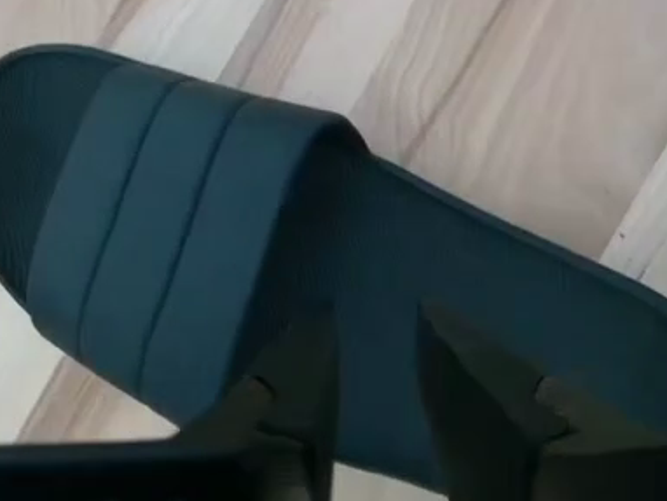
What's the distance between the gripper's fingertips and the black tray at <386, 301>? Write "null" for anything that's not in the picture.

null

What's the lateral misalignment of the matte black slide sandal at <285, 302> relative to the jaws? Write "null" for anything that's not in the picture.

0.8 inches left.

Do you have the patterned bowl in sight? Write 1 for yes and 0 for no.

0

